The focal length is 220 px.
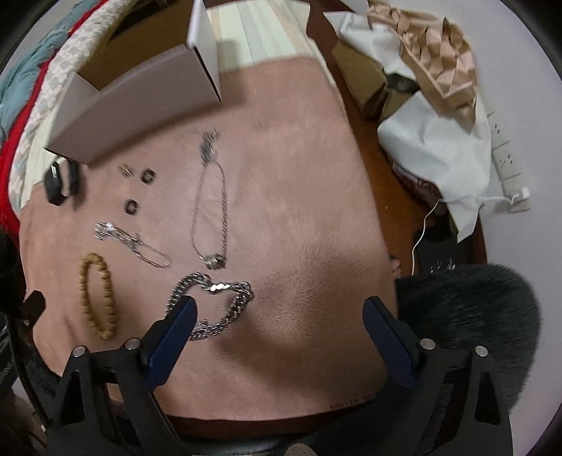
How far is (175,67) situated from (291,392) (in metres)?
0.256

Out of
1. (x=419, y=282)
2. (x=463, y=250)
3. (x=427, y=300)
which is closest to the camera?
(x=427, y=300)

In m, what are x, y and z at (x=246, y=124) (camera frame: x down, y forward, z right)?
(-0.090, 0.153, -0.027)

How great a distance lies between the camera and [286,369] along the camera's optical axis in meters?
0.141

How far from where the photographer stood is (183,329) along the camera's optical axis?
8.8 centimetres

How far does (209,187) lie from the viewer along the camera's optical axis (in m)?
0.152

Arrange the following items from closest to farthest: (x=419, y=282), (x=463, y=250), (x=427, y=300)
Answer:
(x=427, y=300) → (x=419, y=282) → (x=463, y=250)

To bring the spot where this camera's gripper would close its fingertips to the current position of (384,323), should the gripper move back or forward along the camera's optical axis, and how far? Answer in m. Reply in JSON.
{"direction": "back", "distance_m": 0.046}

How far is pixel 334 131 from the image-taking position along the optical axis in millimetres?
150

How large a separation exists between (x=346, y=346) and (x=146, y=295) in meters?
0.163

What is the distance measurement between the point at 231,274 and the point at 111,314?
0.134 metres

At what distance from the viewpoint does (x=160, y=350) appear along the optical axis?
67 millimetres

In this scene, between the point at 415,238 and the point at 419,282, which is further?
the point at 415,238

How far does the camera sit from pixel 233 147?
15.3 centimetres

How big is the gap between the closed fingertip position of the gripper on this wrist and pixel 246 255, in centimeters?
3.9

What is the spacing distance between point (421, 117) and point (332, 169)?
493 millimetres

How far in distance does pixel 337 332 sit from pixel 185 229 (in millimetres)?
134

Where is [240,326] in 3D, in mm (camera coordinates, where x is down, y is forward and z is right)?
(63, 145, -28)

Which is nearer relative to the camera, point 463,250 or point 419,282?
point 419,282

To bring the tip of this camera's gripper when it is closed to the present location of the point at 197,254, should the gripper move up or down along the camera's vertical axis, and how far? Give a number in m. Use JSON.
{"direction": "up", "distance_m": 0.025}

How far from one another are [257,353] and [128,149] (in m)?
0.216

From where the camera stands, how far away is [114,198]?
15.8 cm

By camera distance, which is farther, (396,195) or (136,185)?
(396,195)

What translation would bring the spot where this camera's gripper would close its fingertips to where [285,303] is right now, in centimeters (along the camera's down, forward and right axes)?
(0.8, 1.5, 0.3)

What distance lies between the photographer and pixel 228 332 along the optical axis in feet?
0.476

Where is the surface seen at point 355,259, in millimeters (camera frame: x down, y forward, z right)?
(15, 144, 53)

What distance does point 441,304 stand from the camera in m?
0.126
